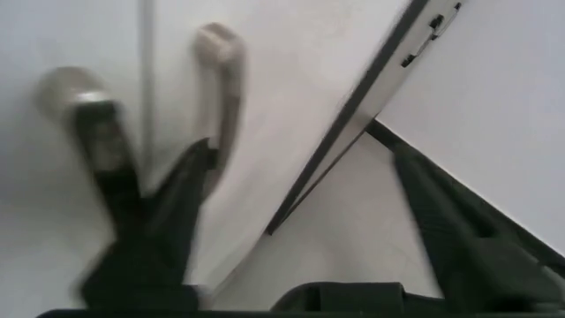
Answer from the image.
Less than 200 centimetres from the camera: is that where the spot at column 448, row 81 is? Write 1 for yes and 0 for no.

1

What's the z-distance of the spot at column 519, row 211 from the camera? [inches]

approx. 38.8 inches

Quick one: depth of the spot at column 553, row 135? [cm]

approx. 83.0 centimetres

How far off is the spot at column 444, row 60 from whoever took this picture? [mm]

approx. 906 millimetres

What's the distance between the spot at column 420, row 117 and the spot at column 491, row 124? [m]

approx. 0.217 metres

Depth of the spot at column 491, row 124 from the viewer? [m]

approx. 0.915 metres

